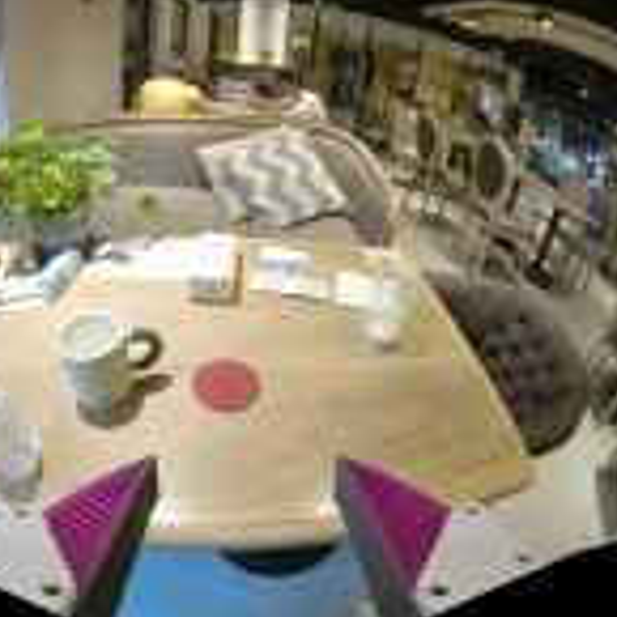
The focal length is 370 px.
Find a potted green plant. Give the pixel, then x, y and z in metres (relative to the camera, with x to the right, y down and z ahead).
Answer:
(48, 176), at (-0.453, -0.247, 0.517)

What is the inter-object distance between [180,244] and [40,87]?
1926 millimetres

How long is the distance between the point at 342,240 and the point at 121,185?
1.010 meters

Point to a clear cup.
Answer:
(389,308)

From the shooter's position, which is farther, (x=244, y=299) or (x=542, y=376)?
(x=542, y=376)

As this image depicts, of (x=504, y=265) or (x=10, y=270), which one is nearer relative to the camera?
(x=10, y=270)

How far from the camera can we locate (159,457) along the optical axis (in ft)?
1.203

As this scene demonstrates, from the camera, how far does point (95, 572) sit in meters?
0.064

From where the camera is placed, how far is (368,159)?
4.701 feet

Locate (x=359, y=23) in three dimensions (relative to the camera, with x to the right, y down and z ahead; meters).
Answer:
(1.077, -4.662, 4.705)

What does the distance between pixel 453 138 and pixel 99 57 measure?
3.440 m

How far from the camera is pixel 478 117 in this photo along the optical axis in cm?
357.2

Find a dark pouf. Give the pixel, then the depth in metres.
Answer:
(521,359), 0.890 metres

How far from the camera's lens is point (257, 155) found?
1.379 meters

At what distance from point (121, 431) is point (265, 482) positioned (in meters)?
0.180

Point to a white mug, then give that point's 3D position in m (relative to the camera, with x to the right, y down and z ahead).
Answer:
[99, 359], at (-0.218, 0.054, 0.346)

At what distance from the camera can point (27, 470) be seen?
288mm

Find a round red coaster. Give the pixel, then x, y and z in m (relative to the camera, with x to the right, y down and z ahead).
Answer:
(227, 385), at (-0.104, 0.100, 0.471)

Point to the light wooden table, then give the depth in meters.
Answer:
(282, 444), 0.416 meters

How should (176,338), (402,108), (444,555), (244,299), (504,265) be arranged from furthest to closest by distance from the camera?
(402,108), (504,265), (244,299), (176,338), (444,555)

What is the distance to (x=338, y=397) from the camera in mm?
490

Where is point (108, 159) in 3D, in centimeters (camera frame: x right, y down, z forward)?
(-36.9, -29.2, 59.5)

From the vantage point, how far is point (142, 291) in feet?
1.953
